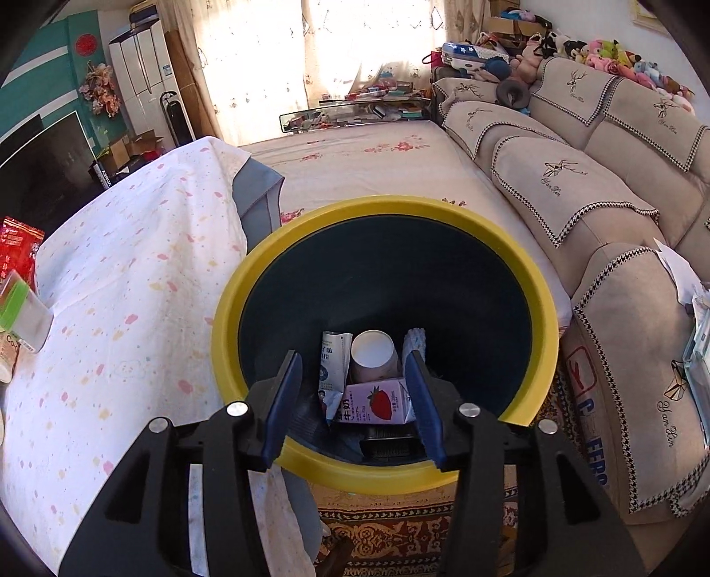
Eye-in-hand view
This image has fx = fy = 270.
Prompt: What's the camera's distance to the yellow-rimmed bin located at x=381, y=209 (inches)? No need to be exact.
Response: About 10 in from the camera.

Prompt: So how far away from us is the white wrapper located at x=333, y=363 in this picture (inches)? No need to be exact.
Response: Its depth is about 12 in.

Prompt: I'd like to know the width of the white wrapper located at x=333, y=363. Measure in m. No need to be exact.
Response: Probably around 0.03 m.

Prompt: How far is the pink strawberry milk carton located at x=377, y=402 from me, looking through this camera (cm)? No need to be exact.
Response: Close to 28 cm.

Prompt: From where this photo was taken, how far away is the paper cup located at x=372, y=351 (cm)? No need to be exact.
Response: The paper cup located at x=372, y=351 sits about 32 cm away.

